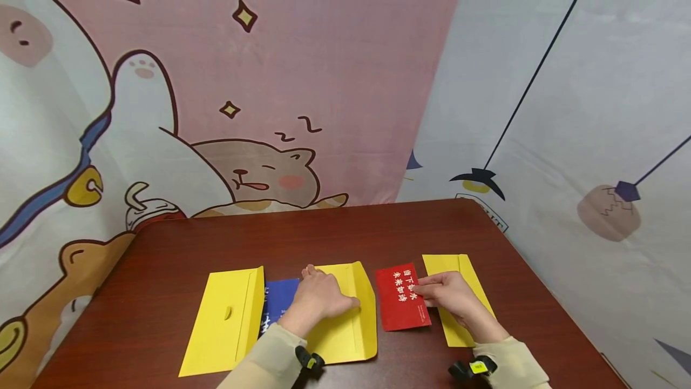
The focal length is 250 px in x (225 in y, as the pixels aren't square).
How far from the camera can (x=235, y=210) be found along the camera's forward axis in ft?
2.51

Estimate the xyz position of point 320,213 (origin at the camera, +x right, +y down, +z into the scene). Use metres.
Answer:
(-0.053, 0.060, 0.773)

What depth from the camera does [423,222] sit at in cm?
73.7

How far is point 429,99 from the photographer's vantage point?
55.6 centimetres

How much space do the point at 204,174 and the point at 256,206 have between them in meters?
0.17

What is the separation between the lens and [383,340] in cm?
48.2

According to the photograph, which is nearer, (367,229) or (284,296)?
(284,296)

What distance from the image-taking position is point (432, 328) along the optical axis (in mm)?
496

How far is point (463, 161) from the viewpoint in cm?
70.0

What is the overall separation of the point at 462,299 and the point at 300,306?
0.924 feet

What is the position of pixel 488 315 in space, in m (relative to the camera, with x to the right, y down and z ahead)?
(0.245, 0.216, 0.413)

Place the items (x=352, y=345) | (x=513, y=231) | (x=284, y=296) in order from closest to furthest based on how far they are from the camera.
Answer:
(x=352, y=345), (x=284, y=296), (x=513, y=231)

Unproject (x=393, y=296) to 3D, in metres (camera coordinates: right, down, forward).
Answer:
(0.117, 0.235, 0.537)

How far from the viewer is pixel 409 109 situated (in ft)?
1.84

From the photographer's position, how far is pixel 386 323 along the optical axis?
0.50 metres

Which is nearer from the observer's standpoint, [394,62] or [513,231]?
[394,62]

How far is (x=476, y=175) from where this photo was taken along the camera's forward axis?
72.9cm

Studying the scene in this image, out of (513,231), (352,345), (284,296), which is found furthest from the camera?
(513,231)

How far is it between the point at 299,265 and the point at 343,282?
115 mm

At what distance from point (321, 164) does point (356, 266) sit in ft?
0.95

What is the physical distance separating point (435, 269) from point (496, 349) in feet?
0.75

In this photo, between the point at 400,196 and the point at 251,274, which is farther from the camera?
the point at 400,196

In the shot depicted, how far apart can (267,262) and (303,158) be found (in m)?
0.29
